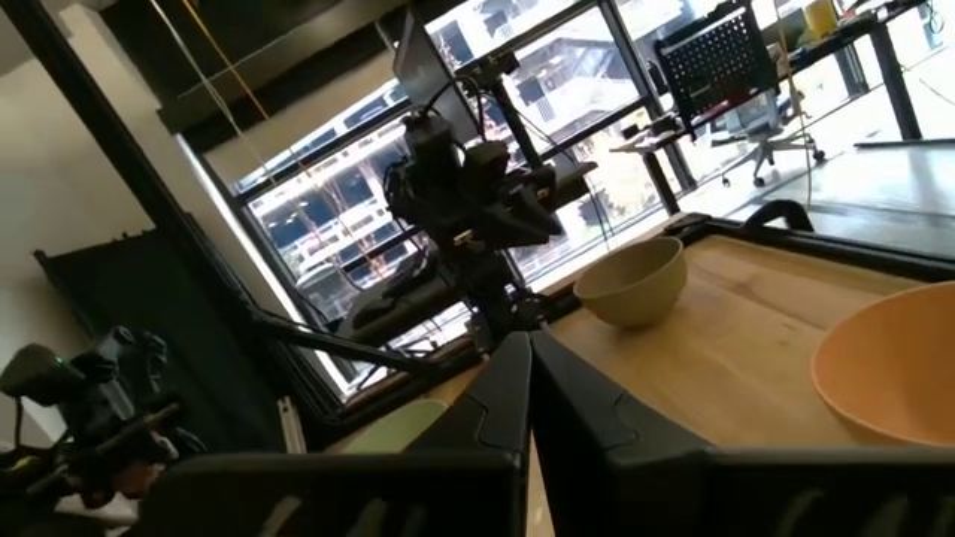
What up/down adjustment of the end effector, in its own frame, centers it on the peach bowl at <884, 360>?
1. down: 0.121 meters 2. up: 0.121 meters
1.
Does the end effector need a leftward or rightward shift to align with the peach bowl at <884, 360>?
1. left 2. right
2.
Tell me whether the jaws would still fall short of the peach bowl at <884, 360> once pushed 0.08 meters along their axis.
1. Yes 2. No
1.
